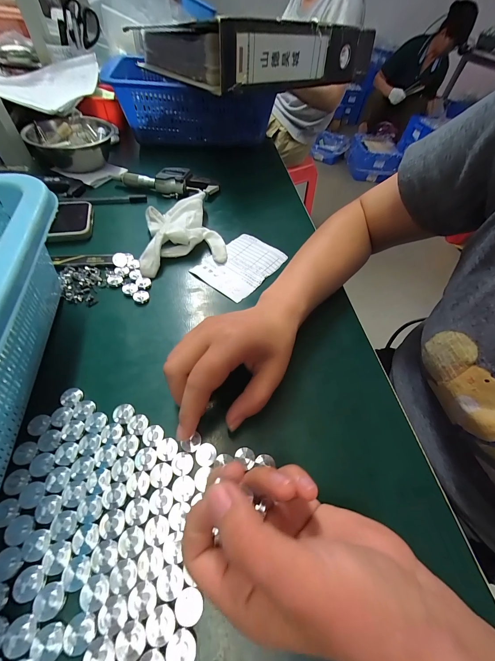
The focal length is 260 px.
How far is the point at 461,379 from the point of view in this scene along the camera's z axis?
200mm

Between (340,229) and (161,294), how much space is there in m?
0.209

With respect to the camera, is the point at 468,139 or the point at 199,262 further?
the point at 199,262

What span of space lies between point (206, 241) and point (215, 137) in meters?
0.313

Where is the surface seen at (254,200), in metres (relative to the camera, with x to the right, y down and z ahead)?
(0.010, -0.218, 0.428)

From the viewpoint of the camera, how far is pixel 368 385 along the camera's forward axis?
0.240m

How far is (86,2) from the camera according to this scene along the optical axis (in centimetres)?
50.2

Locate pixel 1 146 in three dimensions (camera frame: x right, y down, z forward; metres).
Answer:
(-0.380, -0.284, 0.391)

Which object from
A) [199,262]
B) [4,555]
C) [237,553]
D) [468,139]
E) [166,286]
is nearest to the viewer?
[237,553]

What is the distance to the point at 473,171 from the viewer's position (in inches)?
7.33

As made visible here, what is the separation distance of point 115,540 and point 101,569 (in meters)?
0.014

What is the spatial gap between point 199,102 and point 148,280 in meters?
0.366

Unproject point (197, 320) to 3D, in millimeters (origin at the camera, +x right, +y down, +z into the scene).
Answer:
(-52, -11, 263)

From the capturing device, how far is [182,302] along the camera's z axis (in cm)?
27.5

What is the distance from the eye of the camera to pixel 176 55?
42.1cm

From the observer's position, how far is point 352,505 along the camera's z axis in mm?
175

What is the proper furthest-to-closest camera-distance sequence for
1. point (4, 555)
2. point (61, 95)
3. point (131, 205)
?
point (61, 95)
point (131, 205)
point (4, 555)

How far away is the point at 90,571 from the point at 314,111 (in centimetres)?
149.3

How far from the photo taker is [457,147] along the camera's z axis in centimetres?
19.2

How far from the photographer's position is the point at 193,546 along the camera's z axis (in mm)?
127

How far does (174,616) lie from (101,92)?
2.510 feet

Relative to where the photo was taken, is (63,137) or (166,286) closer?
(166,286)

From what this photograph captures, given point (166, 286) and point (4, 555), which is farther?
point (166, 286)
